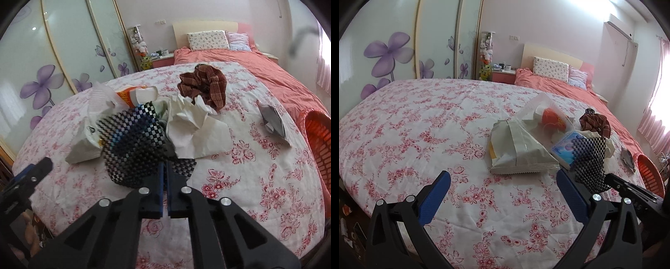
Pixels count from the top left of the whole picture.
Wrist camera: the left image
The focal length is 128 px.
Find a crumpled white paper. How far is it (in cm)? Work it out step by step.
Location: (192, 126)
Endpoints: (188, 97), (204, 157)
Apparent size = sqrt((204 - 188)^2 + (157 - 97)^2) = 62 px
True size ≈ 7.6 cm
Distance from the camera = focal length * true size / apparent size = 128 * 7.6 / 62 = 15.7 cm
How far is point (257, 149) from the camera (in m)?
0.14
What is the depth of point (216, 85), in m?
0.18
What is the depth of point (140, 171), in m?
0.14
